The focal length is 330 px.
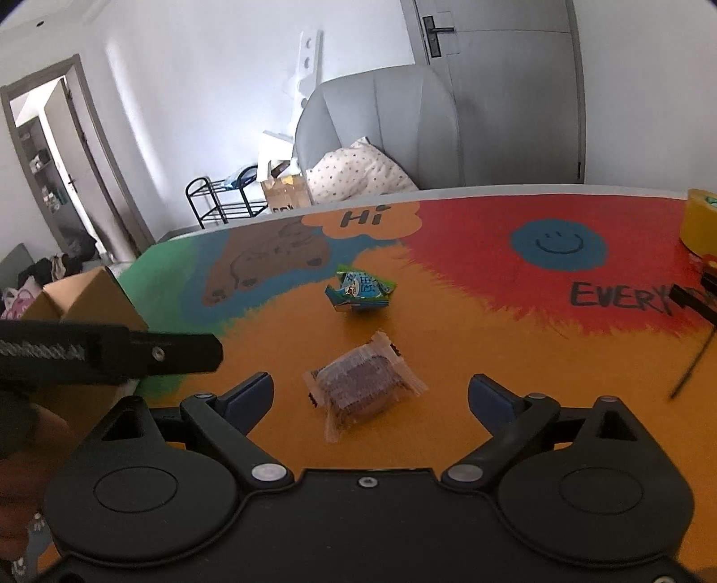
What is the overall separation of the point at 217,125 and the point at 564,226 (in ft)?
7.295

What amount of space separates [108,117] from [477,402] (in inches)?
122.20

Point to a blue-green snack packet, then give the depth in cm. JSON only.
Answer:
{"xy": [361, 289], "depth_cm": 23.8}

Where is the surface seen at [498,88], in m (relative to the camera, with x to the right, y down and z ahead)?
(0.653, -1.054, 1.370)

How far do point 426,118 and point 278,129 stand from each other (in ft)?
4.385

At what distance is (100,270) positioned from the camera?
0.214 metres

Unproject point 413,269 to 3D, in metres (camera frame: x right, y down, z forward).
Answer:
(0.038, -0.023, 0.287)

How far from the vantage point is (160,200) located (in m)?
2.388

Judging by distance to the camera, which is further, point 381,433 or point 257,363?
point 257,363

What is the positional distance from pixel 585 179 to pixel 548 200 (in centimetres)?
158.9

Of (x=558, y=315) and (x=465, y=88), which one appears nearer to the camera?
(x=558, y=315)

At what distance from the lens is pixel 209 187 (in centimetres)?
212.3

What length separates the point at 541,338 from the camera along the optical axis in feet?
0.647

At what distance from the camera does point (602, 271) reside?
22.7 centimetres

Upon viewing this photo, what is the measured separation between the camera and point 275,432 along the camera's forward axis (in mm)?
190

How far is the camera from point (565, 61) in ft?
3.758

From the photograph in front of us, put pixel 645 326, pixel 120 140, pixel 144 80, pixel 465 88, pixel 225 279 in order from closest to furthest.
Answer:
1. pixel 645 326
2. pixel 225 279
3. pixel 465 88
4. pixel 144 80
5. pixel 120 140

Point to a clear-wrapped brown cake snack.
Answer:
(364, 389)

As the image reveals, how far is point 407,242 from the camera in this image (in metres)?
0.322
